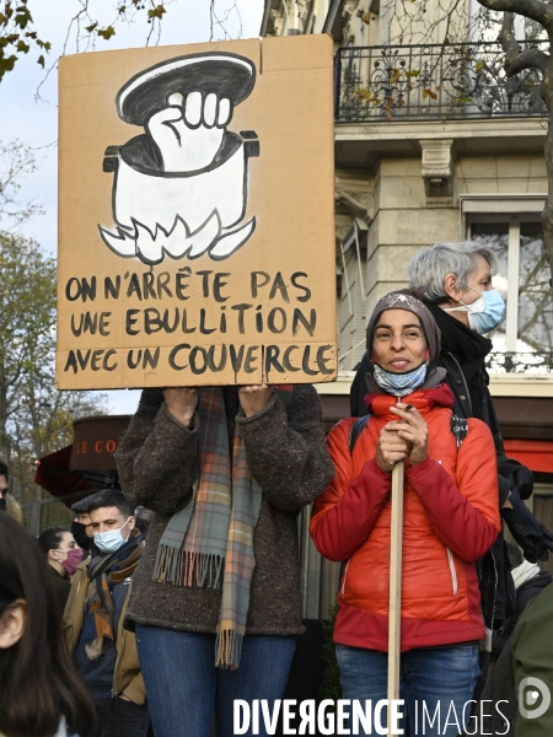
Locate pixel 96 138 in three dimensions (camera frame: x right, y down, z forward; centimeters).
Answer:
(-57, -73, 426)

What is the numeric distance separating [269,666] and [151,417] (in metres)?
0.84

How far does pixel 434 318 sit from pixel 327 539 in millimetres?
859

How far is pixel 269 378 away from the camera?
3.97 meters

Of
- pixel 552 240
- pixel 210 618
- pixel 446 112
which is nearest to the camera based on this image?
pixel 210 618

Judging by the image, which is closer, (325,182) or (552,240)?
(325,182)

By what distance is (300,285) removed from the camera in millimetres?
4035

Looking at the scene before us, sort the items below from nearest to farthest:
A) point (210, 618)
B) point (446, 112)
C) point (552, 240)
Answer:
point (210, 618) < point (552, 240) < point (446, 112)

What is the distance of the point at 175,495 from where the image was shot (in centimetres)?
404

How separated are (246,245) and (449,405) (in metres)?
0.87

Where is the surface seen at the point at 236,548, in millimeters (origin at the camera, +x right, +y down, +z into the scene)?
(-119, 538, 4004)

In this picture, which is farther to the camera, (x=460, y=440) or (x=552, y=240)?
(x=552, y=240)

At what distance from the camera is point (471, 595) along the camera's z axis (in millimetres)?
4156

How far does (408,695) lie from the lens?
163 inches

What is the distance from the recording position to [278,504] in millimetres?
4059

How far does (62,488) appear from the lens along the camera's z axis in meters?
20.6

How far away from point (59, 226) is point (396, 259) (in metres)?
13.2

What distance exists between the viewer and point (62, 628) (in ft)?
8.98

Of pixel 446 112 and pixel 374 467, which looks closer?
pixel 374 467

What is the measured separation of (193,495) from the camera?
4.12 metres

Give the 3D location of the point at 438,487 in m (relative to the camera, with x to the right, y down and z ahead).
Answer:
(0.49, 0.36, 4.06)

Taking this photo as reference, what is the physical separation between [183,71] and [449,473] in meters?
1.53

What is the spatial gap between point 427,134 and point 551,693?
47.7 feet
